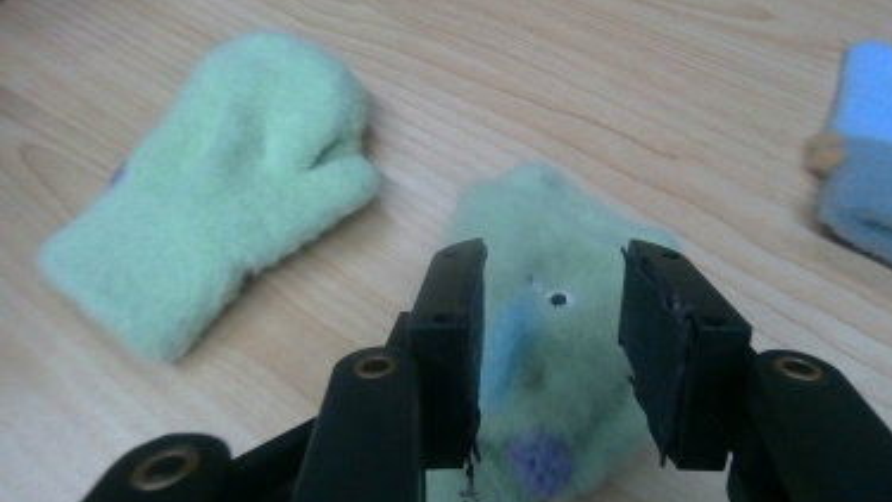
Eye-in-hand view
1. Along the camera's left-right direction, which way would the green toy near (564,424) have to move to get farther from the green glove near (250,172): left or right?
right
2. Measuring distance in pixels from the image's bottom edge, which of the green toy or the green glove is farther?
the green glove
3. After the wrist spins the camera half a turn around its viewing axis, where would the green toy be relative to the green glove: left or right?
left
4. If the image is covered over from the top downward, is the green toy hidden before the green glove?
no
